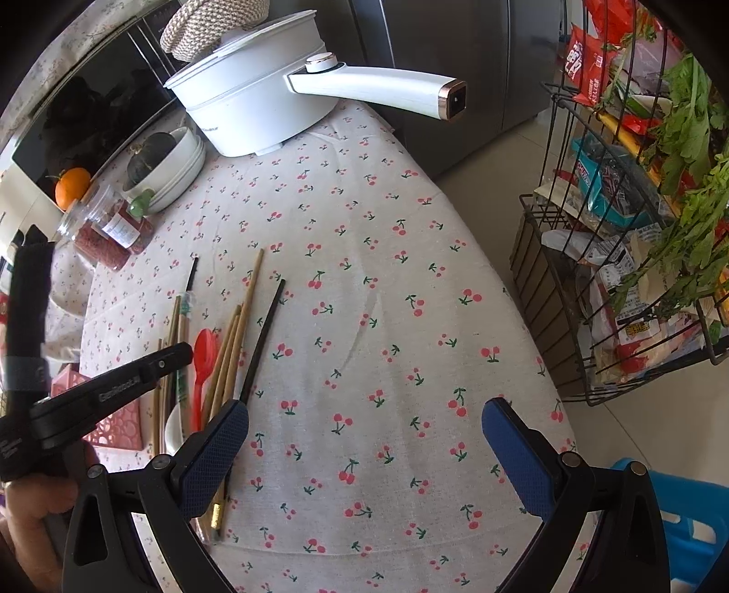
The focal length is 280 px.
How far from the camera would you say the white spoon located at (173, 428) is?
7.7 in

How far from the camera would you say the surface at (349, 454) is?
6.9 in

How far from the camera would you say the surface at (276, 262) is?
9.9 in

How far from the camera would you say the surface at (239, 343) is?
8.9 in

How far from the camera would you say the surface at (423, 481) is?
6.2 in

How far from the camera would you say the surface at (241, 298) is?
9.7 in

